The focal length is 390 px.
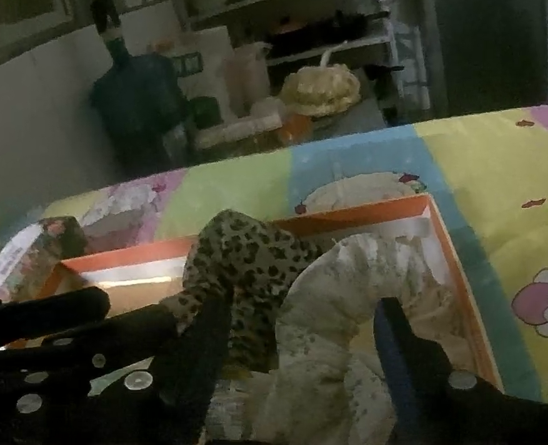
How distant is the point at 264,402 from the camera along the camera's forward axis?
0.15 m

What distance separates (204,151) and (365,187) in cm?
80.9

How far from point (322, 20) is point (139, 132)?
4.239 feet

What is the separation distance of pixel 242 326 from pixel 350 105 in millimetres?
1105

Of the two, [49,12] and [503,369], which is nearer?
[503,369]

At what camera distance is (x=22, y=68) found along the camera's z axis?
0.74m

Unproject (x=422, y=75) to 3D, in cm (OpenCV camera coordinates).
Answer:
(81.6, -81.3, 191.1)

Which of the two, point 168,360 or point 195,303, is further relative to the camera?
point 195,303

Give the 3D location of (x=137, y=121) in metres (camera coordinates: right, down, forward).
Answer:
(-0.390, -0.280, 1.014)

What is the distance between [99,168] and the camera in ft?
3.36

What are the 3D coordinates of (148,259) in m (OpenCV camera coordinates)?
(-0.094, 0.028, 0.278)

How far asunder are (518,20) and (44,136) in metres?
1.98

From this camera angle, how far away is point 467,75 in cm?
158.9

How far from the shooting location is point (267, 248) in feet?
0.72

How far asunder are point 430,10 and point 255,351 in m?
1.83

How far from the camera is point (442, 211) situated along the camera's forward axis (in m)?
0.26

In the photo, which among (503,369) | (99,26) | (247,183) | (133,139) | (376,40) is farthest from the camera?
(376,40)

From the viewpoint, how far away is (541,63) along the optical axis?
1505 mm

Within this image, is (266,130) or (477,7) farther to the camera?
(477,7)

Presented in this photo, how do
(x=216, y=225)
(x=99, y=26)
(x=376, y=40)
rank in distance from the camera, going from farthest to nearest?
(x=376, y=40) > (x=99, y=26) > (x=216, y=225)

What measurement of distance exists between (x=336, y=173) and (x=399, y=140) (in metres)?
0.08

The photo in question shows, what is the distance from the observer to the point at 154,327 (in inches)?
5.42

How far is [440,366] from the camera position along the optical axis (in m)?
0.08
